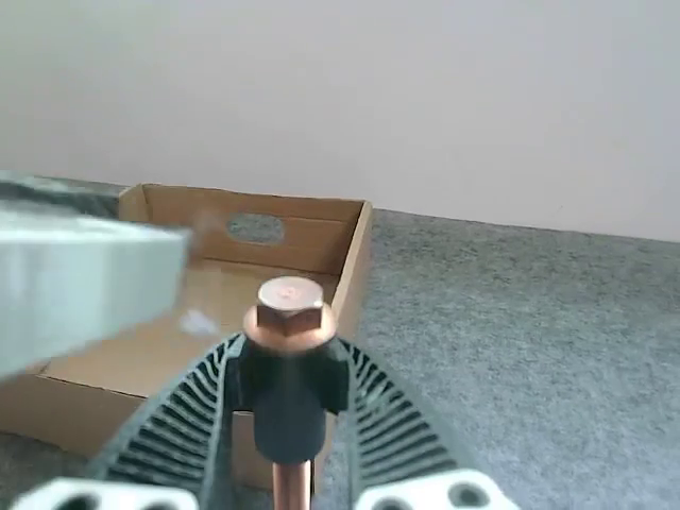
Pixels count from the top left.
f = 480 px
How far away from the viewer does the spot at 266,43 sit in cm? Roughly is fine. 40 cm.
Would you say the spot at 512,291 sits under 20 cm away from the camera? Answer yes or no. no
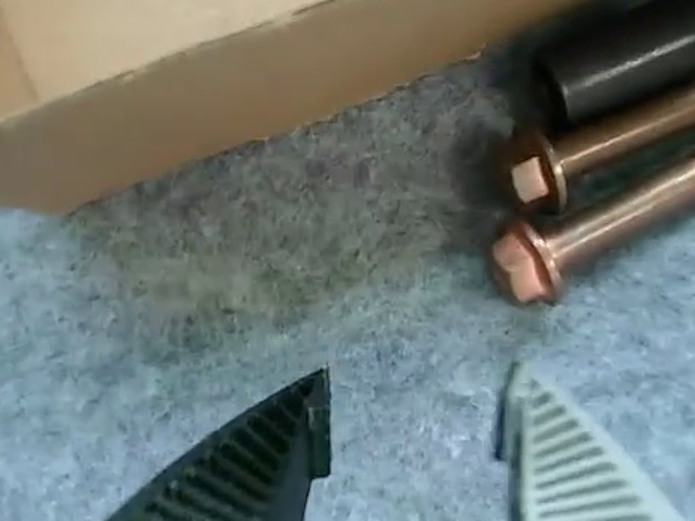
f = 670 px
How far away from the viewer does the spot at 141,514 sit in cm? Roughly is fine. 9 cm.
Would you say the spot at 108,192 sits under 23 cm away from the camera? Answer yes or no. yes
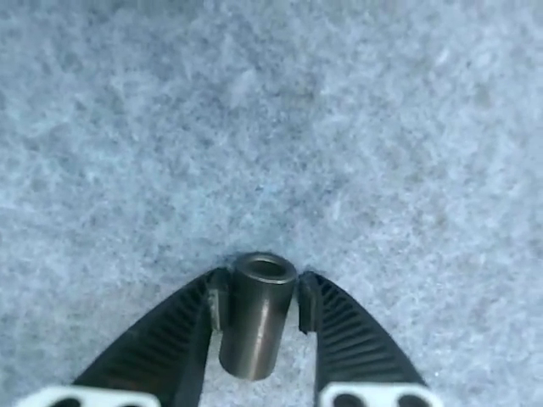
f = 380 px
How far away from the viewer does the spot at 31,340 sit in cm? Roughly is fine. 15 cm.
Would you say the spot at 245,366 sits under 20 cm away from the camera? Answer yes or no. yes
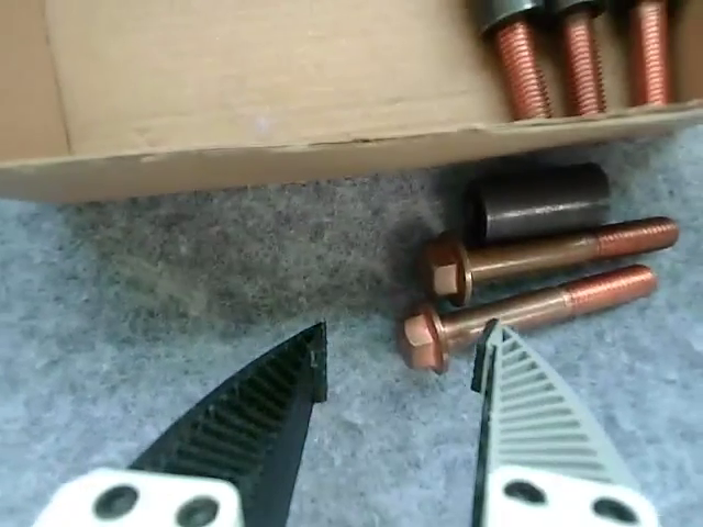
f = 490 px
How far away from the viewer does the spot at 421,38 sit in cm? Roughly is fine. 13 cm.
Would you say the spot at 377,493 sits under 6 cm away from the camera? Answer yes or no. no
